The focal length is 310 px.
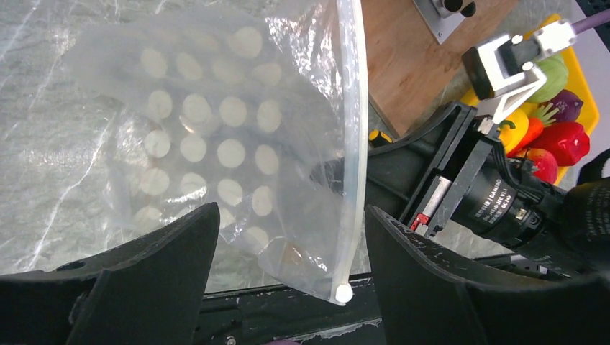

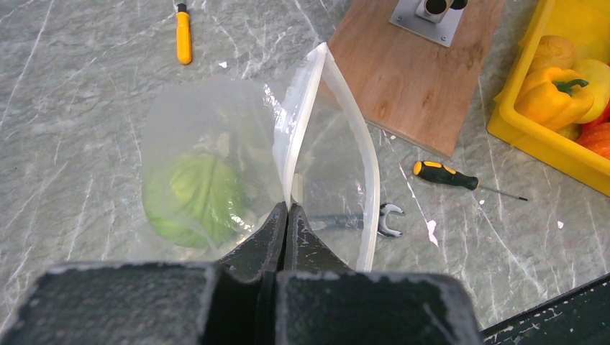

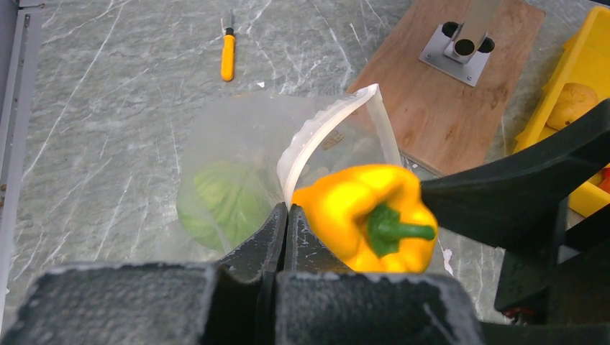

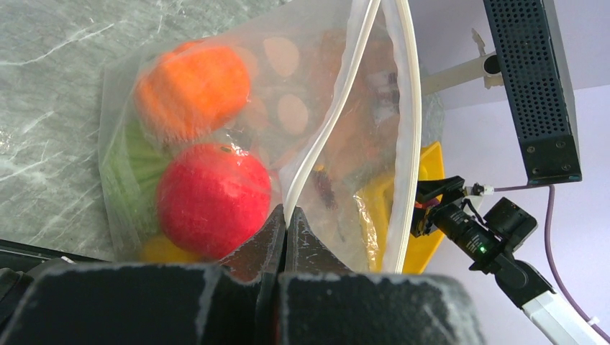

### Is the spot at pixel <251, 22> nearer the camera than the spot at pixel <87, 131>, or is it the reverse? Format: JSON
{"result": "spot at pixel <87, 131>"}

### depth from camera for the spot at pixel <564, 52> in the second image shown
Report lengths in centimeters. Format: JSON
{"result_cm": 42.8}

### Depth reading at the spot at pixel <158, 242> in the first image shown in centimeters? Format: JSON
{"result_cm": 9.4}

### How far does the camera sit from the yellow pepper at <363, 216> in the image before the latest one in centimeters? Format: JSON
{"result_cm": 15.6}

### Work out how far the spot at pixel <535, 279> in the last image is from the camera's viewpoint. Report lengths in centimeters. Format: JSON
{"result_cm": 49.0}

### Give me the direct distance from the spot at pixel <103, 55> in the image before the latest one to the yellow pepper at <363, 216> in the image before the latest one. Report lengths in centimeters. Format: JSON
{"result_cm": 51.0}

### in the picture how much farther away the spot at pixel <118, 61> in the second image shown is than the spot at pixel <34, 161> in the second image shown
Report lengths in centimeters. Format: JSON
{"result_cm": 5.6}

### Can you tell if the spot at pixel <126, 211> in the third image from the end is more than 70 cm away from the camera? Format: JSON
{"result": false}

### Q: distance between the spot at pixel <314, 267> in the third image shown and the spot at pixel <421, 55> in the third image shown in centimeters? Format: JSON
{"result_cm": 52.2}

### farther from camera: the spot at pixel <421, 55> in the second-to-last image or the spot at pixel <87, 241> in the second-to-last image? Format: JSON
{"result": "spot at pixel <421, 55> in the second-to-last image"}

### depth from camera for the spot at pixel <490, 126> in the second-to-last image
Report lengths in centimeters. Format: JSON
{"result_cm": 46.6}

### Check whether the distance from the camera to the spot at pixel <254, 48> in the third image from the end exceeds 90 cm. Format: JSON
{"result": false}

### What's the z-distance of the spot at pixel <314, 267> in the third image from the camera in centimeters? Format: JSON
{"result_cm": 7.7}

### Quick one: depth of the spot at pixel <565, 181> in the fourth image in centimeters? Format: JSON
{"result_cm": 30.4}

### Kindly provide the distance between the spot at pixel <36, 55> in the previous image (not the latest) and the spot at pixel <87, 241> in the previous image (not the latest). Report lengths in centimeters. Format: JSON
{"result_cm": 31.8}

